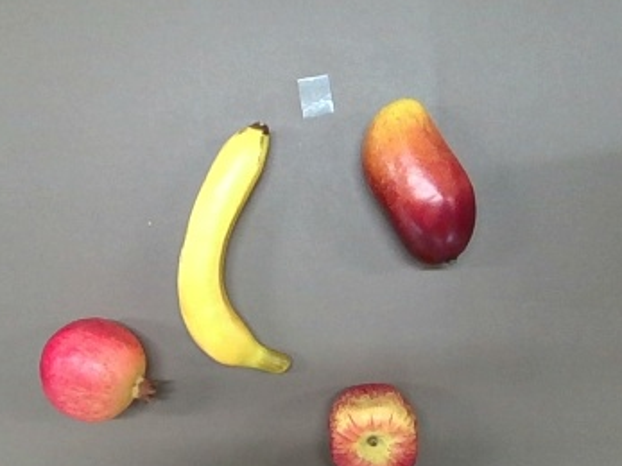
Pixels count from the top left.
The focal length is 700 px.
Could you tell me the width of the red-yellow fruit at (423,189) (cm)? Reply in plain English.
The physical width of the red-yellow fruit at (423,189) comes out to 6.1cm.

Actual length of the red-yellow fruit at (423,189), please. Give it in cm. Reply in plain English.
In the real world, the longest dimension of the red-yellow fruit at (423,189) is about 11.6cm.

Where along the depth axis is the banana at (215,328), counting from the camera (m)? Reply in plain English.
The banana at (215,328) sits 0.519m from the camera.

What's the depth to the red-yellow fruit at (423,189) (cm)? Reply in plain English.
The red-yellow fruit at (423,189) appears at a camera distance of 47.8cm.

